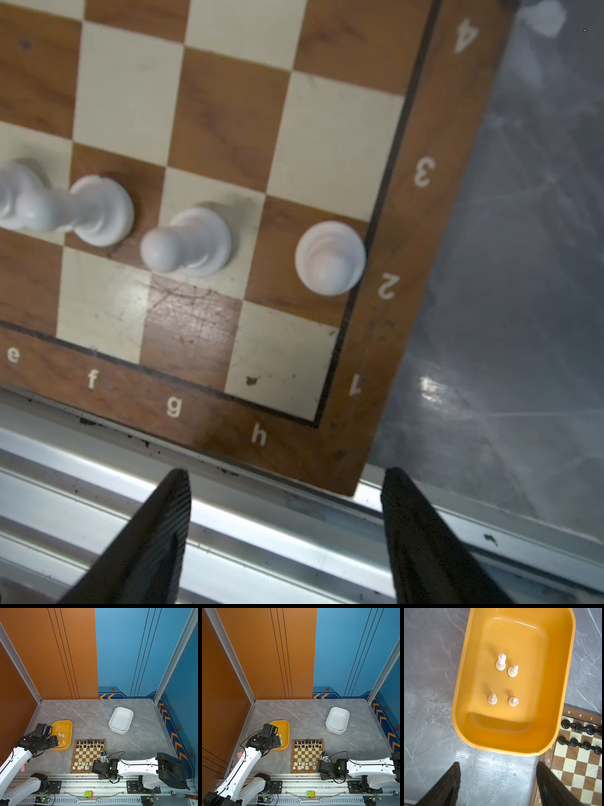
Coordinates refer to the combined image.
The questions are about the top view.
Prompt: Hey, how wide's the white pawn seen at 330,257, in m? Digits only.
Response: 0.017

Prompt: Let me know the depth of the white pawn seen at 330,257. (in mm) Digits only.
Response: 76

